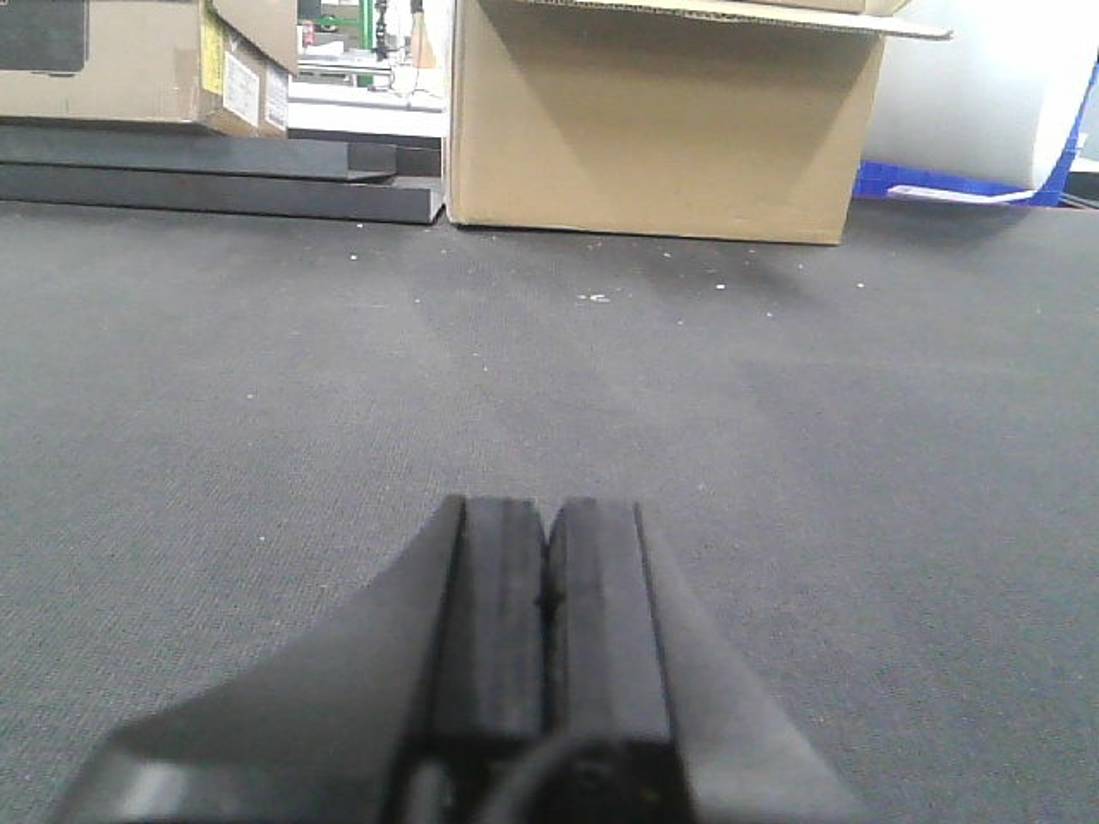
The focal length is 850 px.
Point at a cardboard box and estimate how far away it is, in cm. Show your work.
Pixel: (661, 117)
Edges: (449, 122), (866, 122)
Span in pixels = 866 - 449 = 417 px
True span ~ 45.0 cm
Distance = focal length * true span / span in pixels = 850 * 45.0 / 417 = 91.7 cm
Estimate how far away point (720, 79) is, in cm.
88.5
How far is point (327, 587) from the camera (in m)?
0.33
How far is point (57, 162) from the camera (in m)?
0.89
